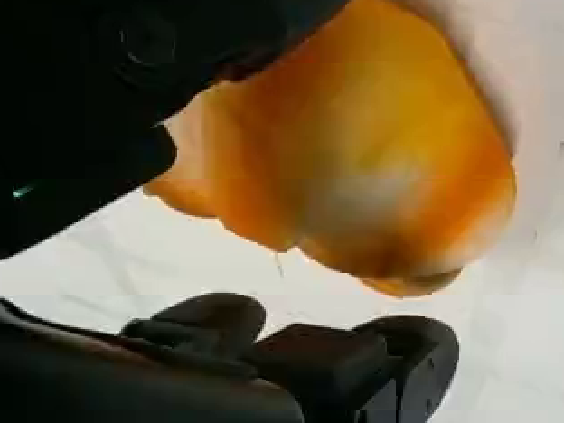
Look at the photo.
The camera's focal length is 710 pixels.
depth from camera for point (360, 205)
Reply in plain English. From the viewpoint of this photo, point (360, 205) is 6 in away.
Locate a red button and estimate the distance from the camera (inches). I don't see any red button in this image.
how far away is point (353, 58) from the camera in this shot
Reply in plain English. The camera depth at point (353, 58) is 5 in.
